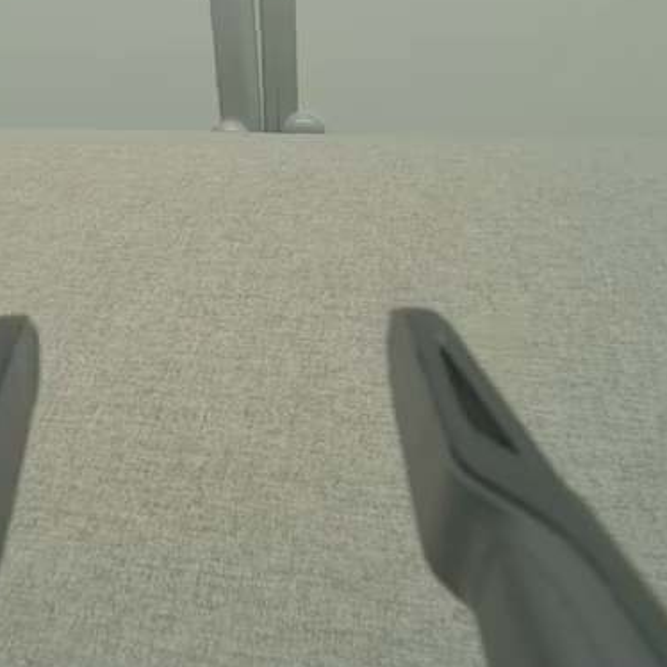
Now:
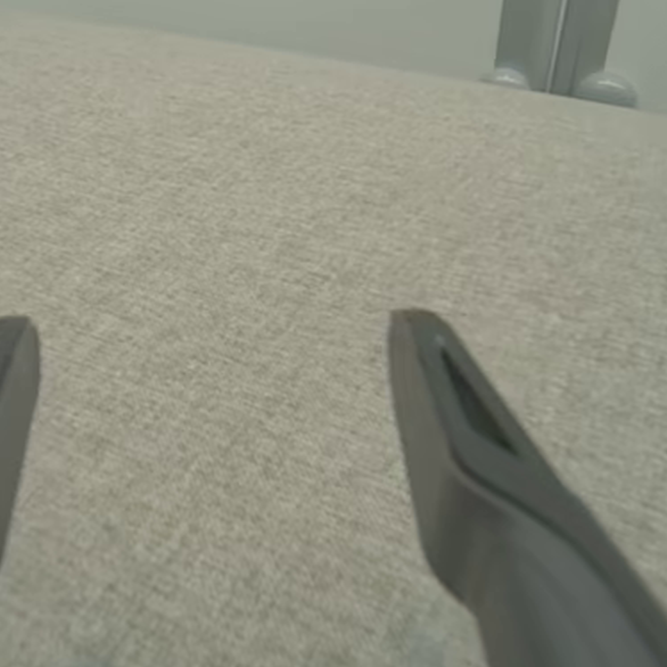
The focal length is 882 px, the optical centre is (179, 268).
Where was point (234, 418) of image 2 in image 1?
[80, 317]
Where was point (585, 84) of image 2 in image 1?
[288, 123]
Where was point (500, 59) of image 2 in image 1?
[223, 114]
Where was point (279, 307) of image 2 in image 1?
[92, 264]
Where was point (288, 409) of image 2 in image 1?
[107, 307]
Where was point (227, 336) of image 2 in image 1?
[67, 283]
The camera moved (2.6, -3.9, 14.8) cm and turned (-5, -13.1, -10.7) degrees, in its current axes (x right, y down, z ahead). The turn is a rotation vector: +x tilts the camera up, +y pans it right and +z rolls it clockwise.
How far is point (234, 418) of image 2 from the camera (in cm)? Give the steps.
In image 1: (80, 317)
Lens distortion: small
Corrected for the turn = (80, 317) rotated by (5, 13.1, 10.7) degrees = (281, 240)
Disparity in y = 240 - 418 = -178 px
Pixels from centre = 240 - 268 = -28 px
Depth = (focal length * move down - pixels from centre * move ahead) / disparity = (882 * (-3.9) - (-28) * 14.8) / (-178) = (-3439.8 - (-414.4)) / (-178) = -3025.4 / (-178) = 17.0 cm
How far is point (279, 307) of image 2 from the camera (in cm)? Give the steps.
In image 1: (92, 264)
Lens distortion: small
Corrected for the turn = (92, 264) rotated by (5, 13.1, 10.7) degrees = (303, 189)
Disparity in y = 189 - 307 = -118 px
Pixels from centre = 189 - 268 = -79 px
Depth = (focal length * move down - pixels from centre * move ahead) / disparity = (882 * (-3.9) - (-79) * 14.8) / (-118) = (-3439.8 - (-1169.2)) / (-118) = -2270.6 / (-118) = 19.2 cm
